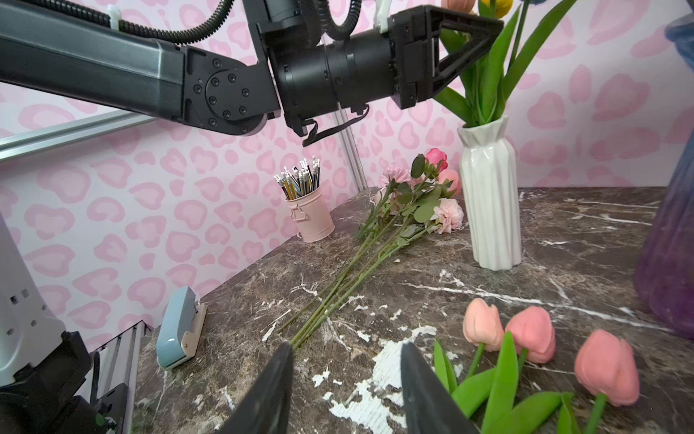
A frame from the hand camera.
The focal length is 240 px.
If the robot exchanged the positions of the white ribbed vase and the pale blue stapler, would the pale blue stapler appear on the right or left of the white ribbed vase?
Right.
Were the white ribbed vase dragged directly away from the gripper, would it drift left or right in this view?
Right.
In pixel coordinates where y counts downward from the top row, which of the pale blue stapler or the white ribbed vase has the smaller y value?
The white ribbed vase.
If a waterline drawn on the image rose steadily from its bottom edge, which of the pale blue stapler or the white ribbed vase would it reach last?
The white ribbed vase.
